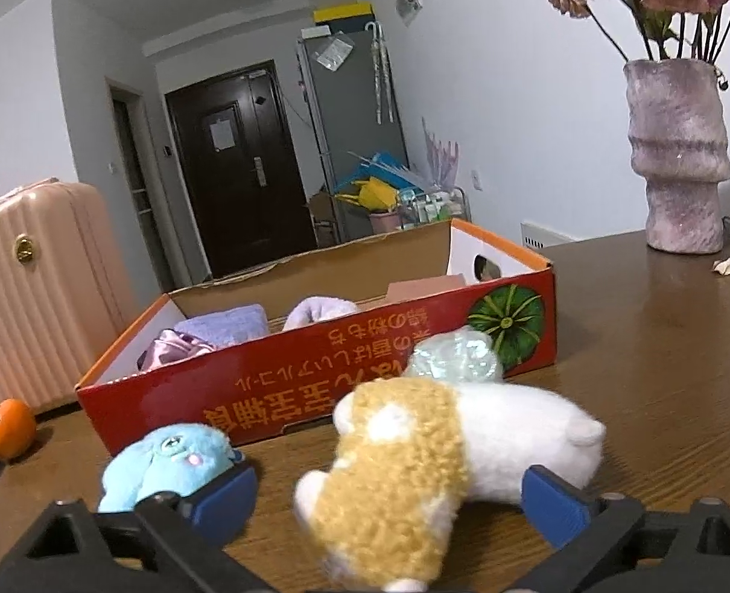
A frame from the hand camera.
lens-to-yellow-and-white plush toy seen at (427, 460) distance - 15.8 cm
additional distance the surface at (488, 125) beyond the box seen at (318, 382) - 124.8 cm
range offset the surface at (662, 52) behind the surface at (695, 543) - 31.0 cm
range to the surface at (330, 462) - 24.0 cm
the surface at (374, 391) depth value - 18.6 cm
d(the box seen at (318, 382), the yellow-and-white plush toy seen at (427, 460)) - 12.1 cm
